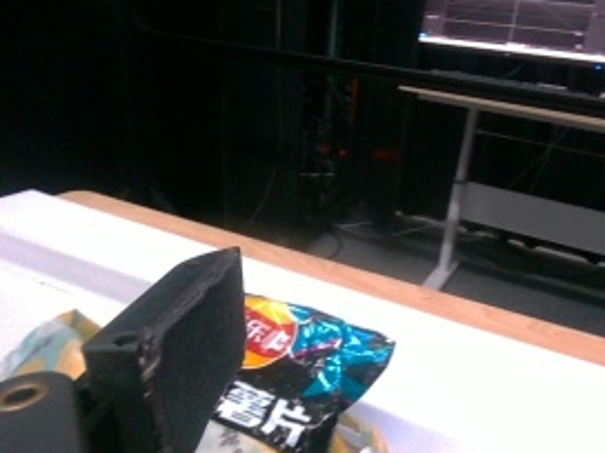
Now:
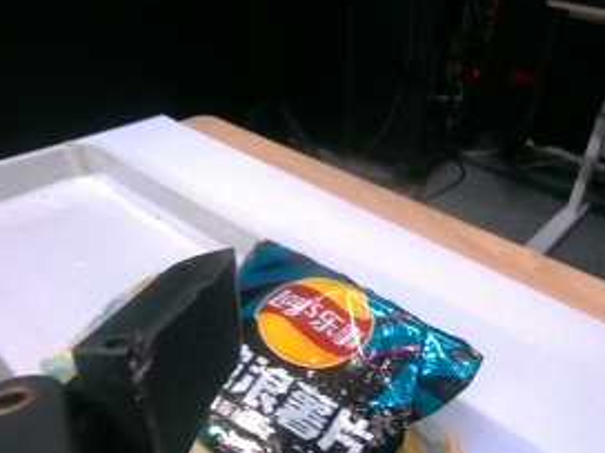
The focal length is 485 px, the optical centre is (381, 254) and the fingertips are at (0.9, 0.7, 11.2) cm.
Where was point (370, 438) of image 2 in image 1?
[308, 421]
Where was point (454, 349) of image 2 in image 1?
[370, 341]
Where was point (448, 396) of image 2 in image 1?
[368, 381]
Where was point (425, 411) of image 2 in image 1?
[351, 398]
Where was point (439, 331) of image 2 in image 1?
[355, 327]
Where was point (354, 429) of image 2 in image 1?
[292, 414]
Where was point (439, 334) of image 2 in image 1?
[355, 329]
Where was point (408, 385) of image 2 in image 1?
[334, 375]
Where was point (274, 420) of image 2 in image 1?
[217, 415]
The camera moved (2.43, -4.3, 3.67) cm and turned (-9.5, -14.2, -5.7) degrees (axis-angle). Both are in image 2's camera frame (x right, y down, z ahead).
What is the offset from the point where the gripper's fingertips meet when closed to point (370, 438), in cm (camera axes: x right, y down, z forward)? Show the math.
In image 1: (308, 421)
Lens distortion: small
With the camera's turn undone = (308, 421) rotated by (9.5, 14.2, 5.7) degrees = (418, 332)
Disparity in y = 332 − 438 = -106 px
Pixels from centre = 332 − 254 = 78 px
Depth = (focal length × move down − pixels from centre × move ahead) / disparity = (485 × (-4.3) − 78 × 3.67) / (-106) = (-2085.5 − 286.26) / (-106) = -2371.76 / (-106) = 22.4 cm
Right of the camera = (x − centre x) × depth / focal length = (370 − 381) × 22.4 / 485 = -0.5 cm
Down from the camera = (y − centre y) × depth / focal length = (438 − 254) × 22.4 / 485 = 8.5 cm
Offset = (right, down, depth) − fingertips = (-0.5, 8.5, 22.4) − (0.9, 0.7, 11.2) = (-1.4, 7.8, 11.2) cm
Between the fingers? no
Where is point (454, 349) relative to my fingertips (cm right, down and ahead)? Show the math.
In image 1: (370, 341)
Lens distortion: small
With the camera's turn undone = (370, 341) rotated by (9.5, 14.2, 5.7) degrees = (487, 265)
Disparity in y = 265 − 349 = -84 px
Pixels from centre = 265 − 254 = 11 px
Depth = (focal length × move down − pixels from centre × move ahead) / disparity = (485 × (-4.3) − 11 × 3.67) / (-84) = (-2085.5 − 40.37) / (-84) = -2125.87 / (-84) = 25.3 cm
Right of the camera = (x − centre x) × depth / focal length = (454 − 381) × 25.3 / 485 = 3.8 cm
Down from the camera = (y − centre y) × depth / focal length = (349 − 254) × 25.3 / 485 = 5.0 cm
Offset = (right, down, depth) − fingertips = (3.8, 5.0, 25.3) − (0.9, 0.7, 11.2) = (2.9, 4.3, 14.1) cm
Between the fingers? no
